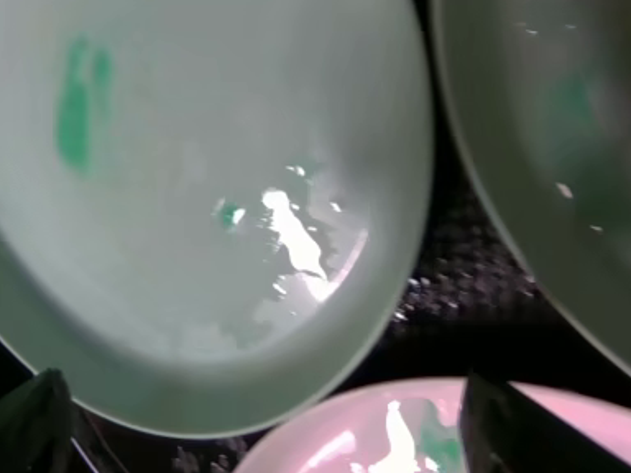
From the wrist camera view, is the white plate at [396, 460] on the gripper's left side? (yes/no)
no
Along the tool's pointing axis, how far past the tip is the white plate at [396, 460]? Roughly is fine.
around 0.04 metres
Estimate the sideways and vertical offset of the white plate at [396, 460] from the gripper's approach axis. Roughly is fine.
0.04 metres right, then 0.05 metres down
